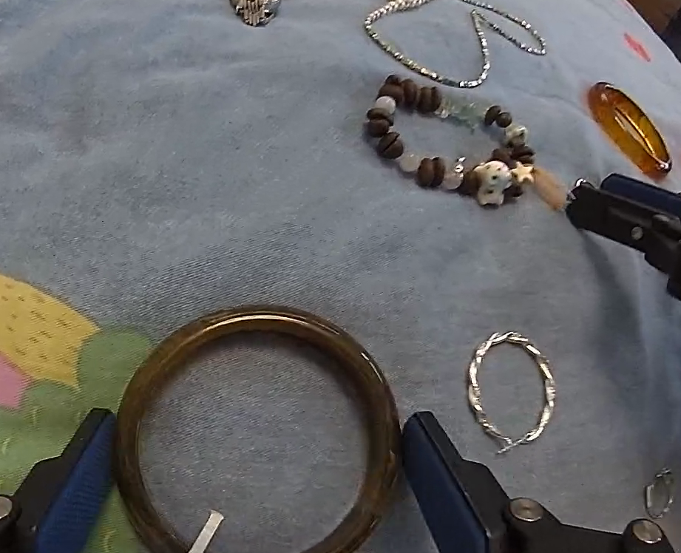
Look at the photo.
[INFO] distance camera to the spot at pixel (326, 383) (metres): 0.12
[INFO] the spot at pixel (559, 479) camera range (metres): 0.13
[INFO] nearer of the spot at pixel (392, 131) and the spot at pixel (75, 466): spot at pixel (75, 466)
